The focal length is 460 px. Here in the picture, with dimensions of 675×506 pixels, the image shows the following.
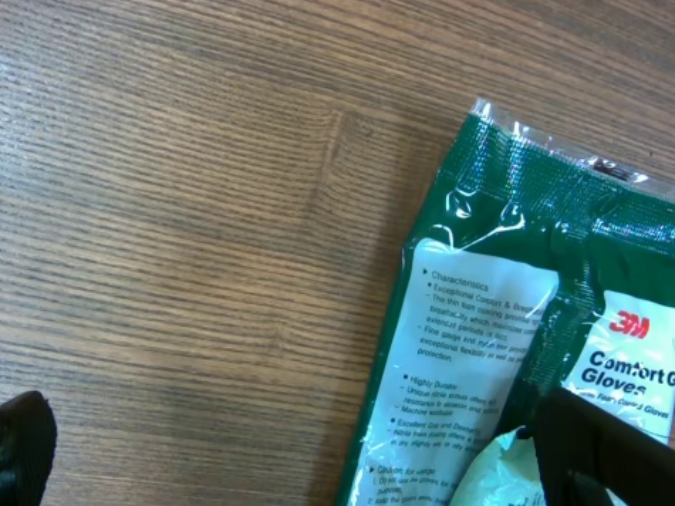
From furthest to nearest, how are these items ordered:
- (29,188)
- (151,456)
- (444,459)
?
1. (444,459)
2. (151,456)
3. (29,188)

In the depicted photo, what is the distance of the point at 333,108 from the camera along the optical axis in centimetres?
14.6

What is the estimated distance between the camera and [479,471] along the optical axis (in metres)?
0.16

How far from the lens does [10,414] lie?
2.92 inches

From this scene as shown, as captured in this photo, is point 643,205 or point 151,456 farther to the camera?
point 643,205

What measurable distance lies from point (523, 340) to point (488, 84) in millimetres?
87

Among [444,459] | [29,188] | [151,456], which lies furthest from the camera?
[444,459]

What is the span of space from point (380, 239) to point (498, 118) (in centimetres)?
5.4

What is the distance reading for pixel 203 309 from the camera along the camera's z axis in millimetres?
143

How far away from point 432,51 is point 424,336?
3.63 inches

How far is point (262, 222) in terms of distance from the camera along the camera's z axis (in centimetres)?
14.5

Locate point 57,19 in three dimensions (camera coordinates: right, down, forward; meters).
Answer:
(-0.078, -0.065, 0.120)

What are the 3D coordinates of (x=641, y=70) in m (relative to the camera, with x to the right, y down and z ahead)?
(0.110, -0.066, 0.177)

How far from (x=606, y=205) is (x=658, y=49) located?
2.45 inches

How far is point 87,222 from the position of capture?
0.425 feet

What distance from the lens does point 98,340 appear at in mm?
135

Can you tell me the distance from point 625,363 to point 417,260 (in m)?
0.09

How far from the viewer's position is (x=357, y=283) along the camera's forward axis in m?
0.16

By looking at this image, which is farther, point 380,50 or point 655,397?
point 655,397

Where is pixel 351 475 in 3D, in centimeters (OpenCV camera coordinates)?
(0.4, 7.4, 15.3)

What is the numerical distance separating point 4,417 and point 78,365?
66mm

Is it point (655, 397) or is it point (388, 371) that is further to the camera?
point (655, 397)

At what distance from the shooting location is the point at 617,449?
0.07 metres
